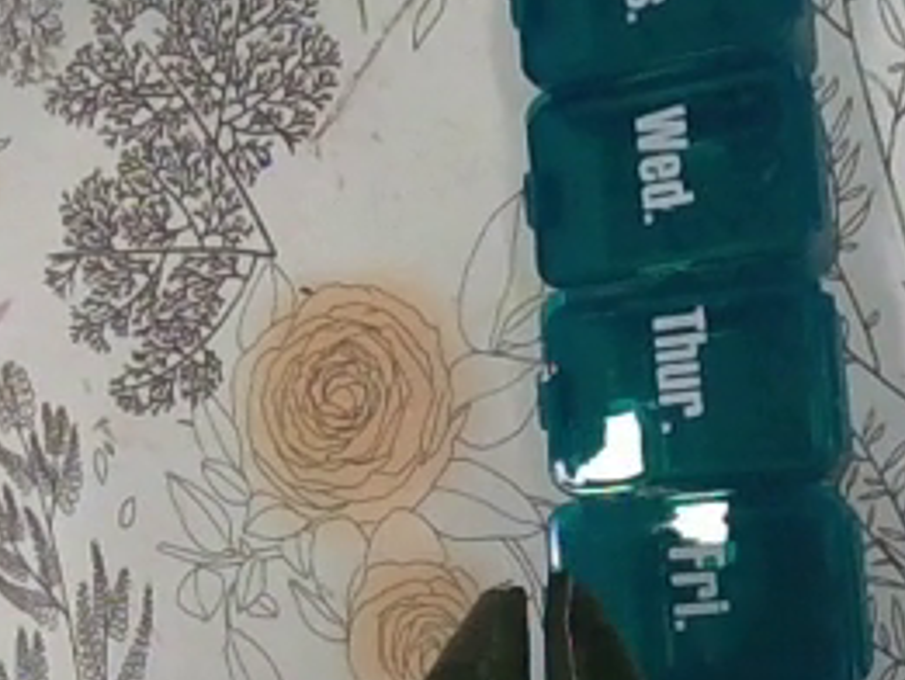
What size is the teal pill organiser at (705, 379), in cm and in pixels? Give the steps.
True span ≈ 4.0 cm
Edge pixels: (541, 390), (843, 380)
Apparent span = sqrt((843 - 541)^2 + (390 - 380)^2) = 302 px
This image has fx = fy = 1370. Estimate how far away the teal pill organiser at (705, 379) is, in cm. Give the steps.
Distance from the camera = focal length * true span / apparent span = 1370 * 4.0 / 302 = 18.1 cm
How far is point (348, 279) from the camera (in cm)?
22.4
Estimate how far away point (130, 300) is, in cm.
24.0
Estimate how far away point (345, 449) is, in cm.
22.3
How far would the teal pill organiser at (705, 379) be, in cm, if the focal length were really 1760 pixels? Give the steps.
Distance from the camera = focal length * true span / apparent span = 1760 * 4.0 / 302 = 23.3 cm
